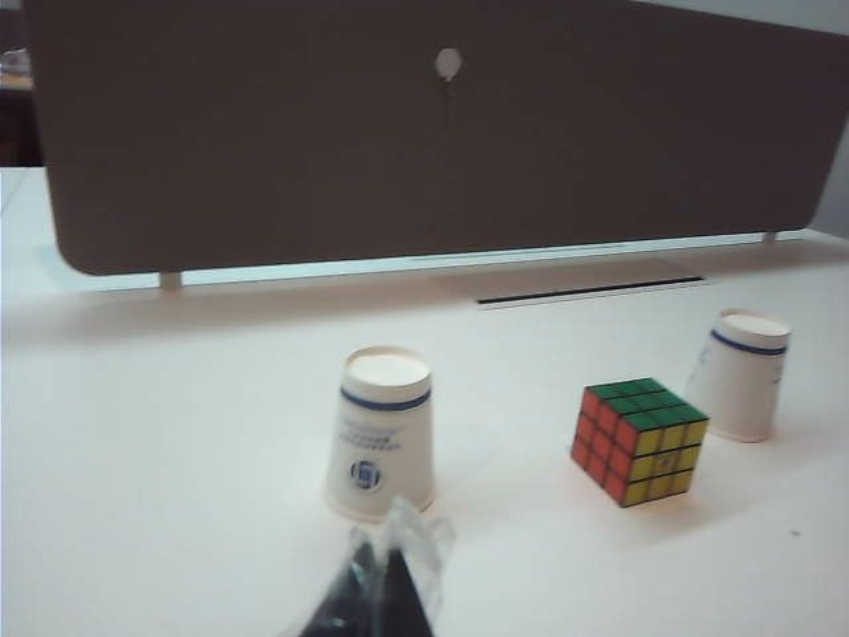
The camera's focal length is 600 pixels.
**Question:** To set a cup down as far from the puzzle cube at 638,431 as possible, which side of the image should it go on, left or right?
**Answer:** left

**Question:** Swinging the camera left or right would put the puzzle cube at 638,431 farther from the centre of view. Which is it?
**Answer:** left

